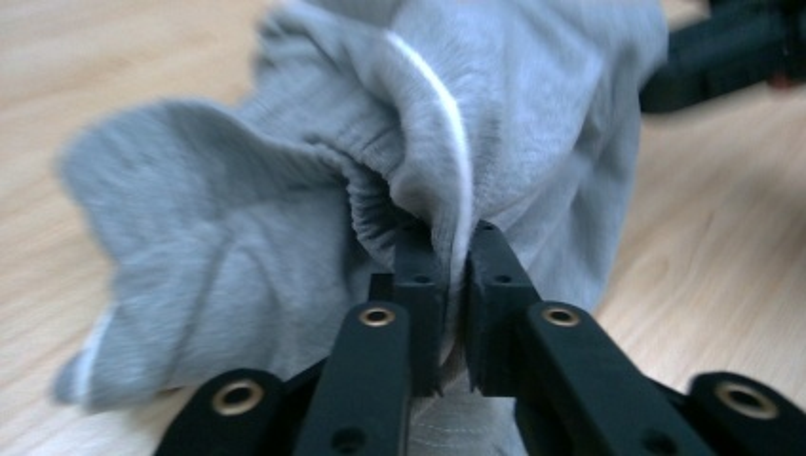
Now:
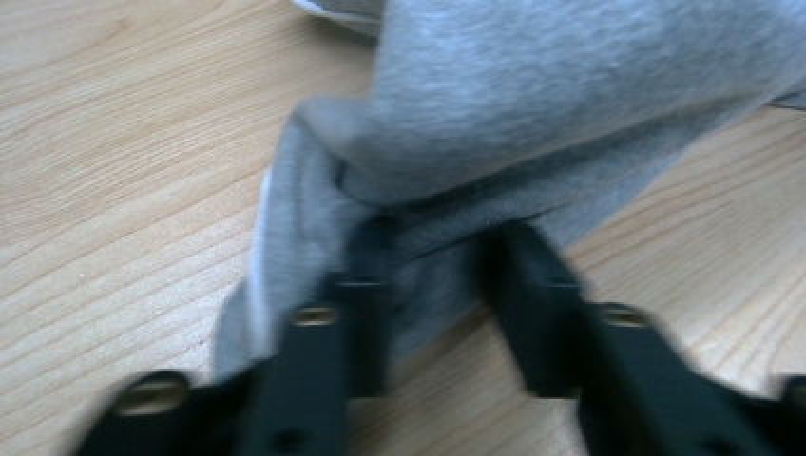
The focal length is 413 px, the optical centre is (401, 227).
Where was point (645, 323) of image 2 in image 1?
on the gripper
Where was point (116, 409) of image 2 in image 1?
on the gripper
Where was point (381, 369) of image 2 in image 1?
on the gripper
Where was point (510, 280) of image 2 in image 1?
on the gripper
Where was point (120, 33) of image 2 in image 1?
out of view
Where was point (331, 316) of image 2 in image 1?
on the gripper
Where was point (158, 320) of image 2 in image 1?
out of view
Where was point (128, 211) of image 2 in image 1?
out of view
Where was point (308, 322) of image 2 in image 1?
on the gripper
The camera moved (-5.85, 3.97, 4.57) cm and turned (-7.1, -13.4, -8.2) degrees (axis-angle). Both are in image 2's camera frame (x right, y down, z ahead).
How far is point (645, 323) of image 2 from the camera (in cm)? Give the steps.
In image 1: it moves with the camera, so can't triangulate
Estimated depth ≈ 6.5 cm
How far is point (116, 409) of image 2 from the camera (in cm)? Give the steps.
In image 1: it moves with the camera, so can't triangulate
Estimated depth ≈ 5.4 cm
